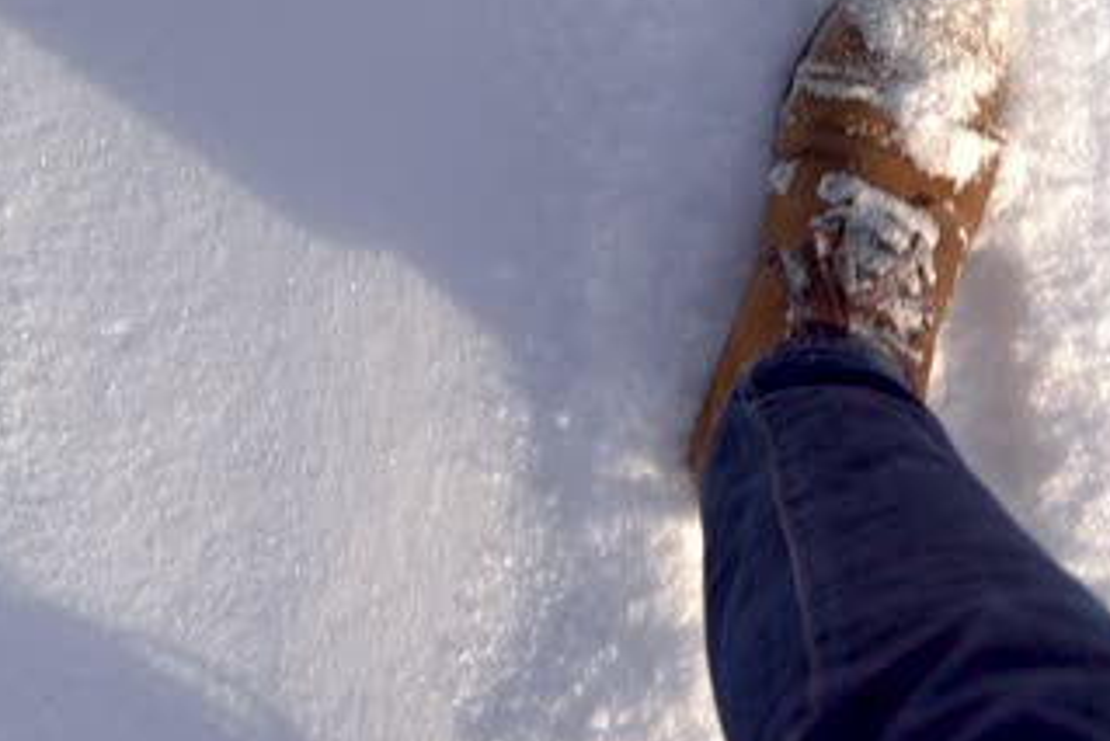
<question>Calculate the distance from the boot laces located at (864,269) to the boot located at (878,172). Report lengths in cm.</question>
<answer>4.6 centimeters</answer>
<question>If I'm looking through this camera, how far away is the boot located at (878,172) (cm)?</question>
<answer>88.6 centimeters</answer>
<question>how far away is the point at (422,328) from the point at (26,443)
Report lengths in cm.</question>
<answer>18.1 centimeters</answer>
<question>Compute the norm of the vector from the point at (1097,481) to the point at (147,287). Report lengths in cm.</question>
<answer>43.2 centimeters</answer>
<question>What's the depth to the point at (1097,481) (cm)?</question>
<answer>89.6 centimeters</answer>
